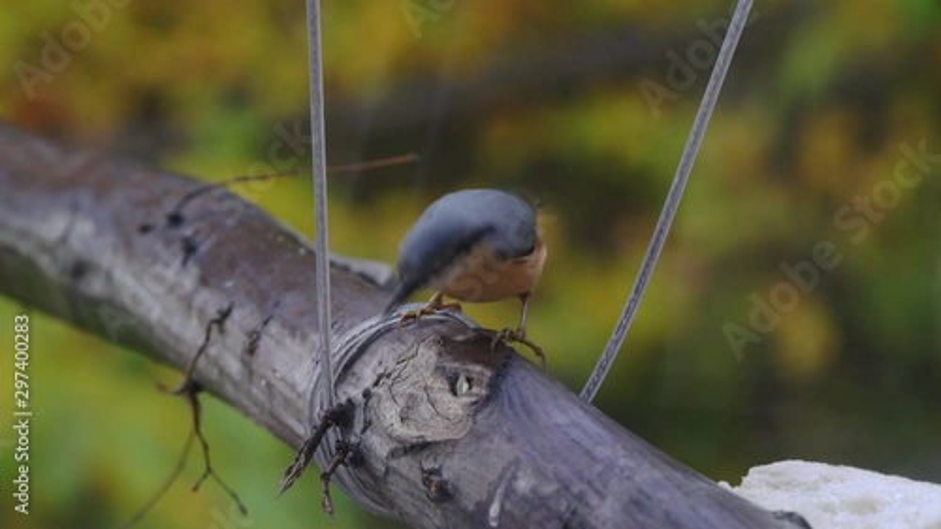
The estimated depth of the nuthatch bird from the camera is 87.6 centimeters.
